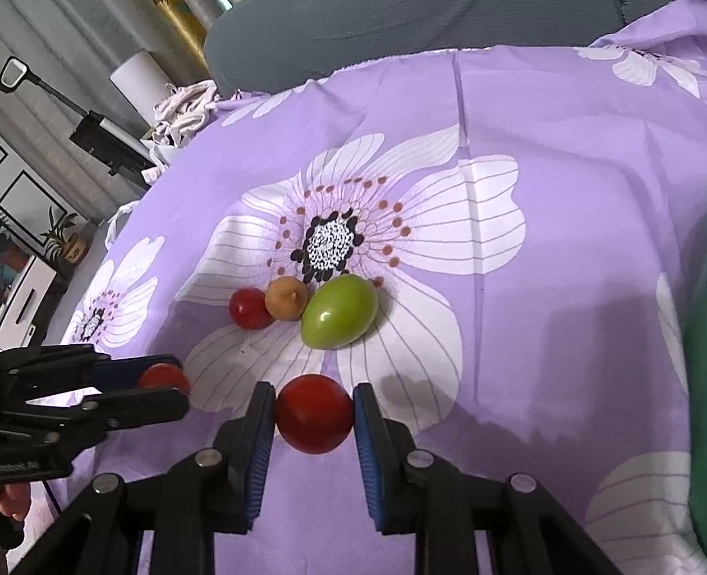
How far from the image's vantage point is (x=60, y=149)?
134.2 centimetres

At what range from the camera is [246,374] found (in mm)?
196

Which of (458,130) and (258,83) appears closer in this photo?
(458,130)

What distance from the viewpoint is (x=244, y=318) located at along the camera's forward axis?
0.207m

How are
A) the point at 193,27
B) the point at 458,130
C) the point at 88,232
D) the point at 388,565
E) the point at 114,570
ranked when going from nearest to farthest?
1. the point at 114,570
2. the point at 388,565
3. the point at 458,130
4. the point at 193,27
5. the point at 88,232

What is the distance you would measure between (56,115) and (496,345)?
212.5cm

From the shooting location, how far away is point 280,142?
1.185 feet

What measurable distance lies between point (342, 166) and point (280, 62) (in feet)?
1.440

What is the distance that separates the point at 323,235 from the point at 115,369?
15.2 centimetres

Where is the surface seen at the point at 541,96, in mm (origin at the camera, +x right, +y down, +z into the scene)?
(179, -177, 249)

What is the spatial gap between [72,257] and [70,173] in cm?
54.8

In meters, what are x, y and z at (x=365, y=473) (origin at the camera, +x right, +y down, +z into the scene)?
(0.004, 0.051, 0.086)

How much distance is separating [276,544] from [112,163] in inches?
58.44

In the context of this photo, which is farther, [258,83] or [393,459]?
[258,83]

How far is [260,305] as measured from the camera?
209mm

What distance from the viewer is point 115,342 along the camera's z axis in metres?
0.272

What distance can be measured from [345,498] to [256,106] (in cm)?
56.8

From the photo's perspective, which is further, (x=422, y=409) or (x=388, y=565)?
(x=422, y=409)

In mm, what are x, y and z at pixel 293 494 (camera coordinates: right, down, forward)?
(-27, 99, 141)

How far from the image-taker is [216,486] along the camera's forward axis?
6.7 centimetres

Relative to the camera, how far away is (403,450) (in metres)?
0.084

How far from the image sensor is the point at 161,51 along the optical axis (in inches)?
34.50

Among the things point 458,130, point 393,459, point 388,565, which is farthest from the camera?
point 458,130
